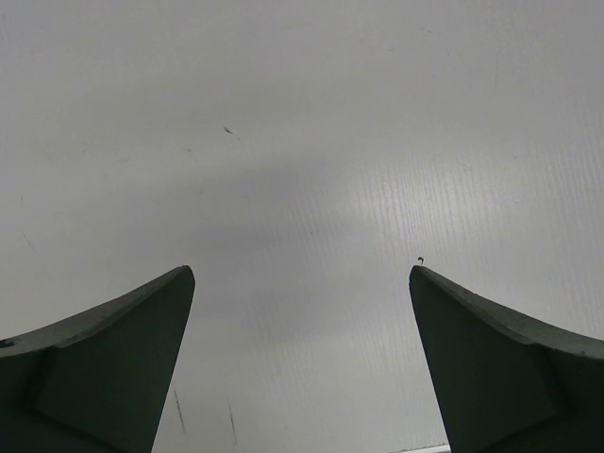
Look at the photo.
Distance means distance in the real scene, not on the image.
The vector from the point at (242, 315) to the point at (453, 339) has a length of 0.208 m.
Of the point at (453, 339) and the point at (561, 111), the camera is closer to the point at (453, 339).
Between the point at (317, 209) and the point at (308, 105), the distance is 0.079 m.
